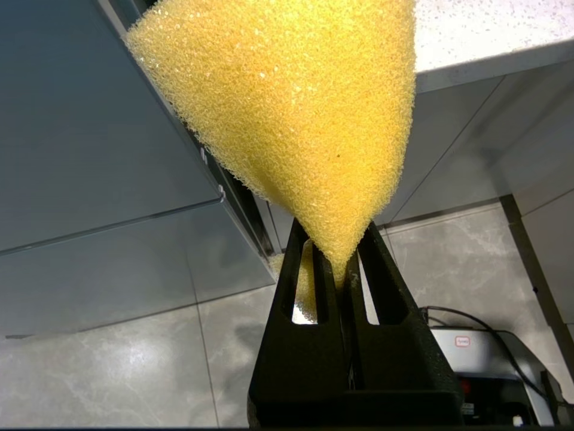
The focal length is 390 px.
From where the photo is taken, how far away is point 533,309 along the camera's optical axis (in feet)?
3.355

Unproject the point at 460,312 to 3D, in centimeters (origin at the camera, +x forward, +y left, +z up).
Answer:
(102.0, -46.7, -26.2)

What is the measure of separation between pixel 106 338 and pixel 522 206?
3.945ft

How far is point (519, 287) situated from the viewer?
104.4cm

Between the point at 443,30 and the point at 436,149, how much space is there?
252 millimetres

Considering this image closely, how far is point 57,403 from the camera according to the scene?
3.431 feet

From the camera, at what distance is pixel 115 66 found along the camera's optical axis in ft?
0.674

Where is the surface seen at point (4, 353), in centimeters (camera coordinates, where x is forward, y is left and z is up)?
(110.1, 79.5, -38.9)

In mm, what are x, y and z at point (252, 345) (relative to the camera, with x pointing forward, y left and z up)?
(1071, 94, -359)

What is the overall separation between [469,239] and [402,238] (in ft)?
0.631

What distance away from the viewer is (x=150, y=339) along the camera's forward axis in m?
1.090

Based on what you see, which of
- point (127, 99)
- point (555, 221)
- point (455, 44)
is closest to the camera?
point (127, 99)

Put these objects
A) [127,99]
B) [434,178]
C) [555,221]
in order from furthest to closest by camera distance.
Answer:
[555,221] → [434,178] → [127,99]

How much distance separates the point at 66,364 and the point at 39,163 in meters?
1.016

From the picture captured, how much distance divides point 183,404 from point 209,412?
7.4 centimetres

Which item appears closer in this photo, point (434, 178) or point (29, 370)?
point (434, 178)

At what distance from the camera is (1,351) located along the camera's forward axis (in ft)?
3.625

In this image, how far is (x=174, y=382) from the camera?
1.047m

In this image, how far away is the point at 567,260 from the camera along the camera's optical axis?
899mm

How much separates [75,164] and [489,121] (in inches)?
19.82

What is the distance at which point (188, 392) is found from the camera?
1.037 m

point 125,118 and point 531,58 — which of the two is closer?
point 125,118
